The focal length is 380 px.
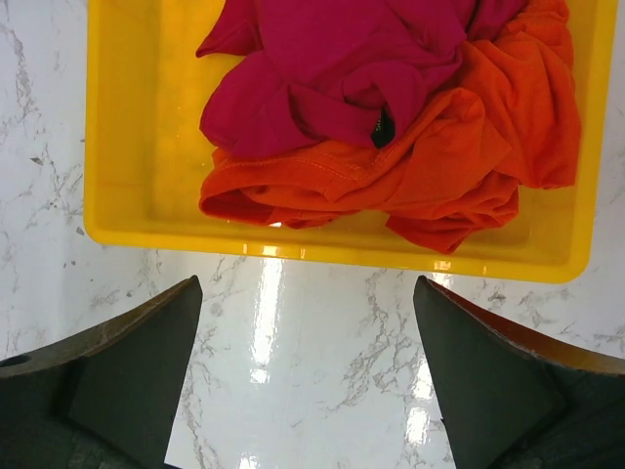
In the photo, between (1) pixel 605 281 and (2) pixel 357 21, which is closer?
(2) pixel 357 21

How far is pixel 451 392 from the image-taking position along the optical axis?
11.1 centimetres

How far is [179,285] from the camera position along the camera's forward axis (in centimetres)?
13.5

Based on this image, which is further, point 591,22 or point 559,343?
point 591,22

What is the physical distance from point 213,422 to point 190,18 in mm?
382

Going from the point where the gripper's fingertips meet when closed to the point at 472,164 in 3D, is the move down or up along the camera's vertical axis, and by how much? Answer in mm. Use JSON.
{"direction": "up", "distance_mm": 63}

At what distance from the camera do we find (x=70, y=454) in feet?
0.235

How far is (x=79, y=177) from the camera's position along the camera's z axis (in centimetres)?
38.2

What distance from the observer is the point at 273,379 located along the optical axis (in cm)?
35.2

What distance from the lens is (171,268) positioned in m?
0.367

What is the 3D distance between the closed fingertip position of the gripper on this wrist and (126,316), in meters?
0.066

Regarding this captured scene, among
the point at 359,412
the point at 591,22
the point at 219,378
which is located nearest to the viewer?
the point at 591,22

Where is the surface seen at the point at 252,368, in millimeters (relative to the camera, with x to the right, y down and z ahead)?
(-54, 124, 356)

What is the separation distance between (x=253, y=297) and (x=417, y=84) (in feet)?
0.744

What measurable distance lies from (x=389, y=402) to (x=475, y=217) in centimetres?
17.7

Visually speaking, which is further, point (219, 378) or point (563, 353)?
point (219, 378)

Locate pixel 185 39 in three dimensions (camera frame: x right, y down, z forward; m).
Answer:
(-0.116, -0.181, 0.349)

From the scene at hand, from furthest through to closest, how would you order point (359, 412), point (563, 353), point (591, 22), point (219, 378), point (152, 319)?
point (219, 378), point (359, 412), point (591, 22), point (152, 319), point (563, 353)

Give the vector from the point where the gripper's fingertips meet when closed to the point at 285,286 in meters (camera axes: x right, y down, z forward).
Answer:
(-0.021, 0.025, 0.195)

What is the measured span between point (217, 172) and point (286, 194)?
0.060 metres

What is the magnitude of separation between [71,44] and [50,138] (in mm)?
96

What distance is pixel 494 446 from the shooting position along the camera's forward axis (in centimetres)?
8.6

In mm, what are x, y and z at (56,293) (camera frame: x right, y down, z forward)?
(-267, 61, 396)

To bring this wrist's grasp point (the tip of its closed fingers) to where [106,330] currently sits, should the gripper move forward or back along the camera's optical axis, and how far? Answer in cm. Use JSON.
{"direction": "back", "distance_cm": 5.5}

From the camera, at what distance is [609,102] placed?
28.4 centimetres

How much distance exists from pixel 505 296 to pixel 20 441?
320mm

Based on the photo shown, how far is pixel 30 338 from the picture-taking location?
15.99 inches
